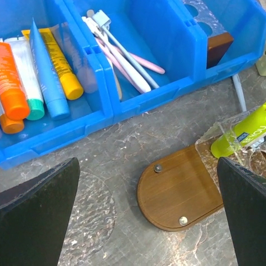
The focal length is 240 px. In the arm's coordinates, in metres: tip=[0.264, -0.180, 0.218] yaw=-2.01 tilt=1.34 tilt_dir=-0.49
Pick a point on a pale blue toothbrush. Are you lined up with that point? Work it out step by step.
Pale blue toothbrush: pixel (239, 94)
Going straight down, the gripper lands at: (119, 210)
Gap right in the image ≈ 0.211 m
Gap up in the image ≈ 0.210 m
Image right, in the arm's axes = (cos(yaw), sin(yaw)) = (cos(-2.01), sin(-2.01)) = (-0.425, -0.905)
Image up, in the arm's axes = (-sin(yaw), cos(yaw)) = (0.905, -0.425)
Move = gap right × image right + gap up × image up = 0.211 × (-0.425, -0.905) + 0.210 × (0.905, -0.425) = (0.100, -0.280) m
Goal = tip + move = (0.264, -0.180) + (0.100, -0.280) = (0.364, -0.460) m
Distance to move = √(0.100² + (-0.280)²) = 0.297 m
Lined up (within 0.02 m)? 0.297 ≥ 0.02, so no
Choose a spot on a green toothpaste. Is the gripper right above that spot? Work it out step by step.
Green toothpaste: pixel (256, 125)
Going straight down, the gripper lands at: (119, 210)
Gap right in the image ≈ 0.134 m
Gap up in the image ≈ 0.074 m
Image right, in the arm's axes = (cos(yaw), sin(yaw)) = (cos(-2.01), sin(-2.01)) = (-0.425, -0.905)
Image up, in the arm's axes = (-sin(yaw), cos(yaw)) = (0.905, -0.425)
Move = gap right × image right + gap up × image up = 0.134 × (-0.425, -0.905) + 0.074 × (0.905, -0.425) = (0.010, -0.153) m
Goal = tip + move = (0.264, -0.180) + (0.010, -0.153) = (0.274, -0.333) m
Distance to move = √(0.010² + (-0.153)²) = 0.153 m
Lined up (within 0.02 m)? 0.153 ≥ 0.02, so no
